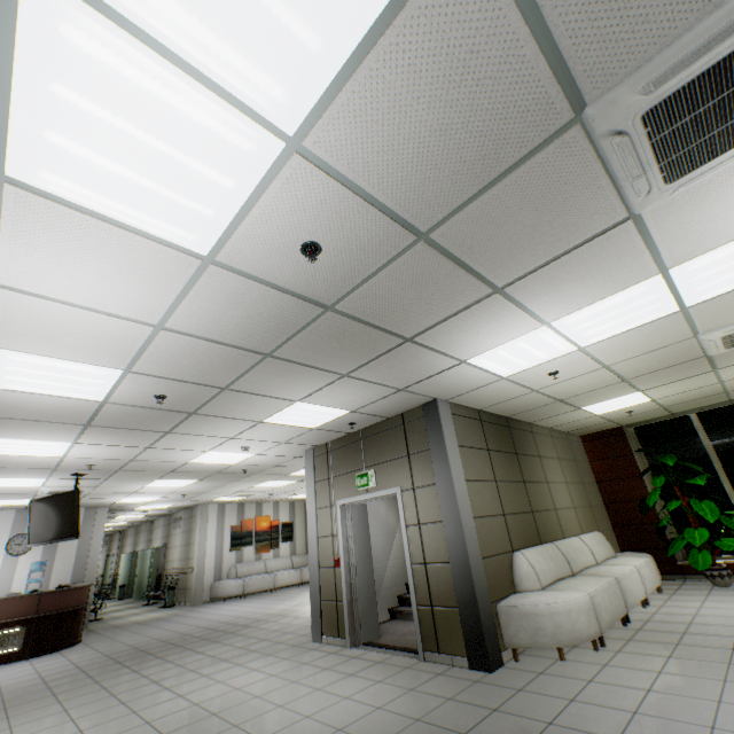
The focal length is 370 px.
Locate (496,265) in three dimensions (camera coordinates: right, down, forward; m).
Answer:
(0.98, -0.77, 2.77)

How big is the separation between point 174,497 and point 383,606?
7.75 meters

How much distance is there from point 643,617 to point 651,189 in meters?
6.28

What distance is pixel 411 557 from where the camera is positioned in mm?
5250

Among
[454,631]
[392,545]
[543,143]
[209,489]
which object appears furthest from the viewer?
[209,489]

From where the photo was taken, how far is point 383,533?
8000mm

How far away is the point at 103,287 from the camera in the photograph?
253 centimetres

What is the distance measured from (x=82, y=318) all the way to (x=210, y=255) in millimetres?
1294

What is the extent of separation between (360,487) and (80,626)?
801 centimetres

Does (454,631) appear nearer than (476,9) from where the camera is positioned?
No

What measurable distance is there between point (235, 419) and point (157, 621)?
898 centimetres

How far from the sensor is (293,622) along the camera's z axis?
804 centimetres

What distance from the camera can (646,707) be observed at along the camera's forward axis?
3.07 meters

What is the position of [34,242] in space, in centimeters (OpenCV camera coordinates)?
(-192, -72, 212)

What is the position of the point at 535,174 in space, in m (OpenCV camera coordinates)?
(0.95, -1.08, 2.07)

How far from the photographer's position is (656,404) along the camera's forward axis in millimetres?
7352

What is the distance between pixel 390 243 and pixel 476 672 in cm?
477

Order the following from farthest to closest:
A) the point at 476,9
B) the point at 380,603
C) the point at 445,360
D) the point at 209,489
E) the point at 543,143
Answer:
the point at 209,489 > the point at 380,603 > the point at 445,360 > the point at 543,143 > the point at 476,9

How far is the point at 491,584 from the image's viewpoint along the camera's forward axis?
4.77 meters

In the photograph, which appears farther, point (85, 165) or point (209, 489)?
point (209, 489)

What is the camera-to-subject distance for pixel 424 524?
205 inches

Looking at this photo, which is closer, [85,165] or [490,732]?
[85,165]

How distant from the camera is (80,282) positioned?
246 centimetres
